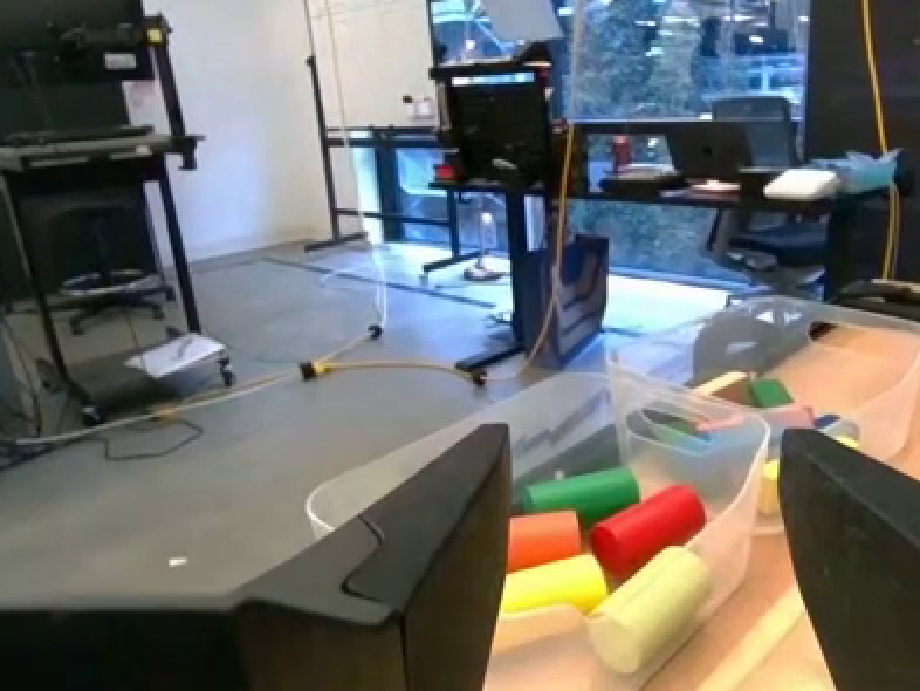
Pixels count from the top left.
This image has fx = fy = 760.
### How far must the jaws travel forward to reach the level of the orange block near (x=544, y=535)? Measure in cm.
Depth-wise, along the approach, the orange block near (x=544, y=535) lies in front of the fingers by 22.5 centimeters.

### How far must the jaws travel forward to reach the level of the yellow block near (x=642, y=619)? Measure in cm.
Depth-wise, along the approach, the yellow block near (x=642, y=619) lies in front of the fingers by 16.4 centimeters.

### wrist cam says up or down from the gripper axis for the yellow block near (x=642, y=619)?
The gripper, to aim squarely at the yellow block near (x=642, y=619), must move in the image down.

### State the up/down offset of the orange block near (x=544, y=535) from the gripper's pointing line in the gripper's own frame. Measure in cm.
In the gripper frame, the orange block near (x=544, y=535)'s up/down displacement from the approach line is 16.8 centimeters down.

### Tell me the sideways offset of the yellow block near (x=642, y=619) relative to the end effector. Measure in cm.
With respect to the gripper tips, the lateral displacement of the yellow block near (x=642, y=619) is 2.5 centimeters to the right.

